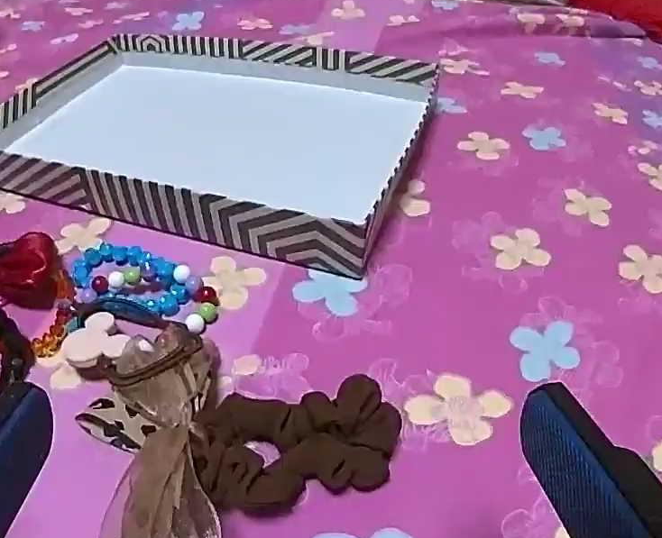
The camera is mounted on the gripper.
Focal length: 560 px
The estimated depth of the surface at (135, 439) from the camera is 0.21 metres.
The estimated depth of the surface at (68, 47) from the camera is 0.59 metres.
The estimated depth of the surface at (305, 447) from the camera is 0.21 metres.
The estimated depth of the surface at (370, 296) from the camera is 0.29 metres.
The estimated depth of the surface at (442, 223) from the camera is 0.34 metres.
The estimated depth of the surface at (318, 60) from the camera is 0.46 metres.
